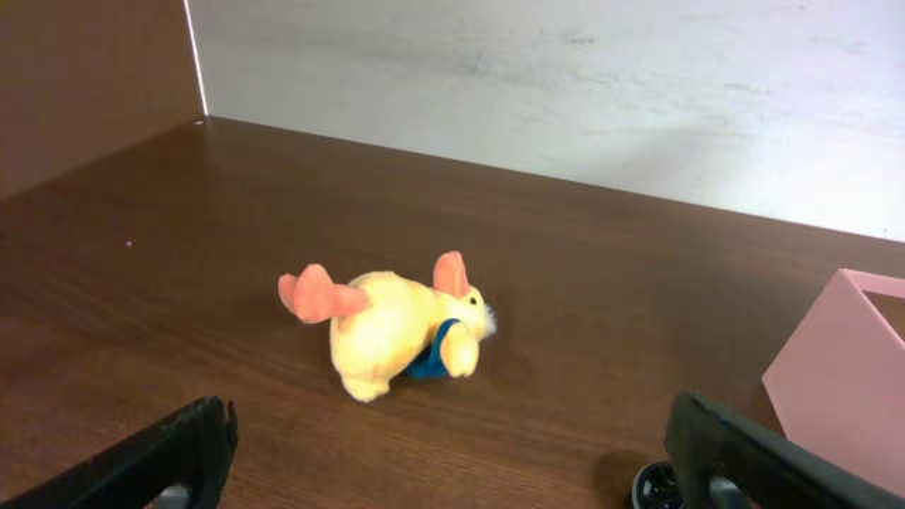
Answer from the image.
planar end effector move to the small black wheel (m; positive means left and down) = -0.106, 0.141
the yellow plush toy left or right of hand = left
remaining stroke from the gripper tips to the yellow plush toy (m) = 0.161
